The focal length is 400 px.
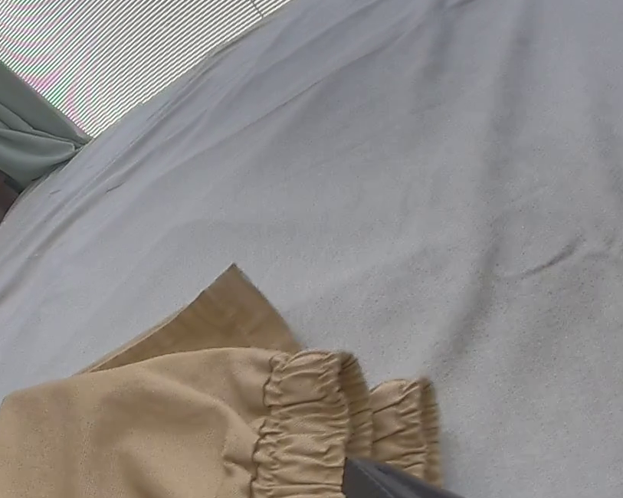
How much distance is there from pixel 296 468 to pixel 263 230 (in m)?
0.172

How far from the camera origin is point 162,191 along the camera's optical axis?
40.8 cm

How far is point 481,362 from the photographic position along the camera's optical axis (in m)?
0.143

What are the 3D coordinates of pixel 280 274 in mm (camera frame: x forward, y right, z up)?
(225, -17, -14)

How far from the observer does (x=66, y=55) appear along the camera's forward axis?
0.951 m

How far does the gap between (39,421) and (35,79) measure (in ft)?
3.953

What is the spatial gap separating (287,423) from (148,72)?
46.45 inches

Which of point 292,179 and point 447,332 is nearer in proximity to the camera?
point 447,332

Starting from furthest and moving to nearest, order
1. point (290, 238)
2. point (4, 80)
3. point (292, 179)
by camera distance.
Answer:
point (4, 80)
point (292, 179)
point (290, 238)

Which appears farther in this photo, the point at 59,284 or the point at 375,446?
the point at 59,284

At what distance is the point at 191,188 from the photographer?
1.226 feet

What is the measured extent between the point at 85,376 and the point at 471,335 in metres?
0.177

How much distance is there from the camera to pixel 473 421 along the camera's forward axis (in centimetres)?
13.0

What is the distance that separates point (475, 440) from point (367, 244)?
10.9 cm

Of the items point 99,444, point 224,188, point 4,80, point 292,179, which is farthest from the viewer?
point 4,80

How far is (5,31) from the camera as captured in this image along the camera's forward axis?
85.1cm

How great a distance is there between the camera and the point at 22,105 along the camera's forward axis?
3.097ft

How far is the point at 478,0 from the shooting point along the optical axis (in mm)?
358

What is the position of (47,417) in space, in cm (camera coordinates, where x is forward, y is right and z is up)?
(17.5, -14.0, -9.6)

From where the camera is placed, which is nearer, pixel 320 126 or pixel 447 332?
pixel 447 332

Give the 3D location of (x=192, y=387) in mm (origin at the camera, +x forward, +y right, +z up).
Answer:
(159, -48, -59)

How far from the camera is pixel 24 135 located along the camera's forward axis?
95.5 centimetres

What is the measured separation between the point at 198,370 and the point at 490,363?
115 mm
